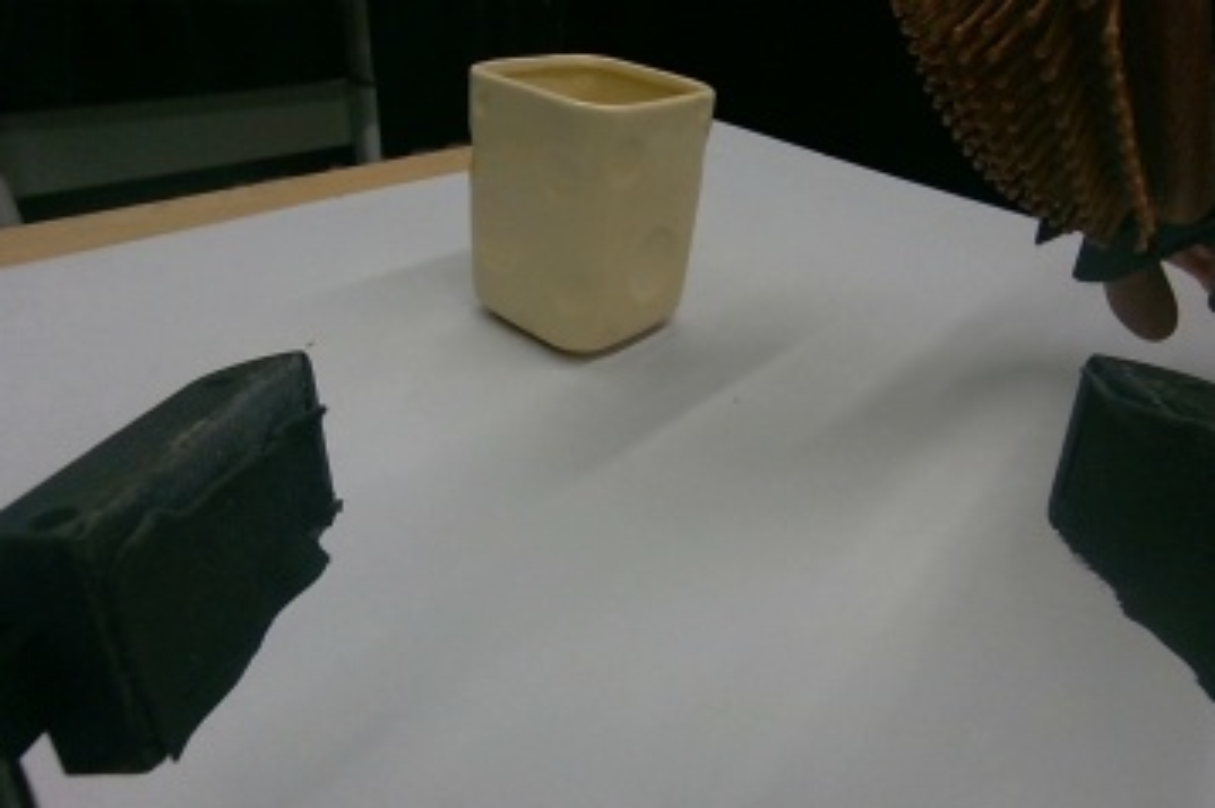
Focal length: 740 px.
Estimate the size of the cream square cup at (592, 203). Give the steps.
Real size ≈ 13.8 cm
Edge pixels: (592, 56), (592, 351)
Apparent size = 351 - 56 = 295 px
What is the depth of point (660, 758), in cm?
18.3
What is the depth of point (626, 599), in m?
0.223
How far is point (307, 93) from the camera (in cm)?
165.4
